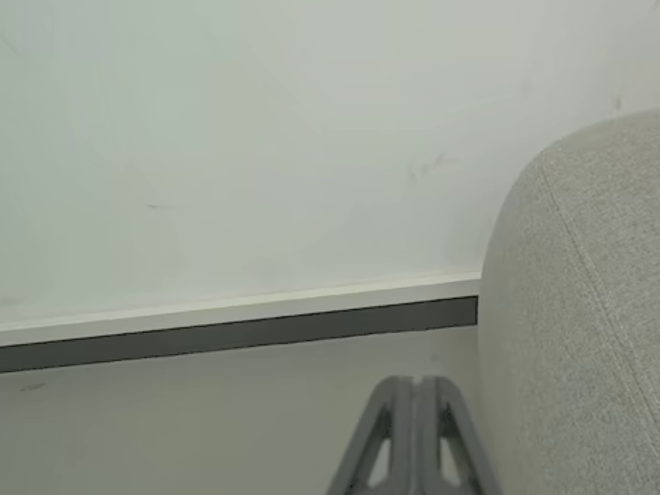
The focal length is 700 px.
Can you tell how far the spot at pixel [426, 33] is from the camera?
65.9 cm

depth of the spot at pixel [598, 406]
26.7 cm

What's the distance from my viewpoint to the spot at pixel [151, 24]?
67.3 cm

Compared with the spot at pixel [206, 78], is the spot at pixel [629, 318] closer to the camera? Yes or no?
Yes

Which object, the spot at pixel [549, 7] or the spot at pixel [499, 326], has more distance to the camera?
The spot at pixel [549, 7]

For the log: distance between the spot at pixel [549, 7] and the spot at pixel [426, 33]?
11.4 cm

